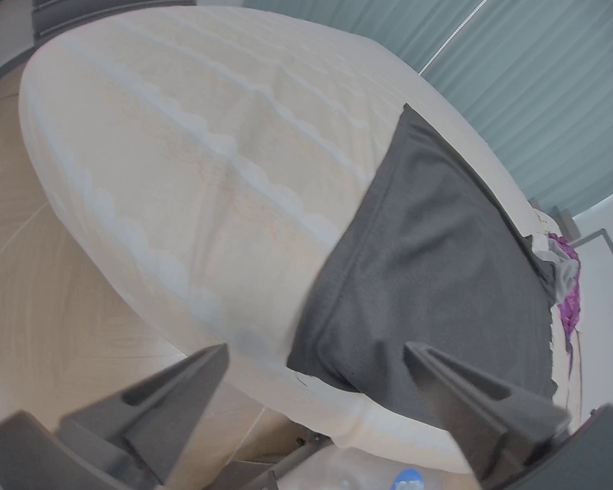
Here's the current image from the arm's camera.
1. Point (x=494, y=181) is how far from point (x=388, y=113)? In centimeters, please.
About 48.4cm
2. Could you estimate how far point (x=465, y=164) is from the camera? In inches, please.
About 12.8in
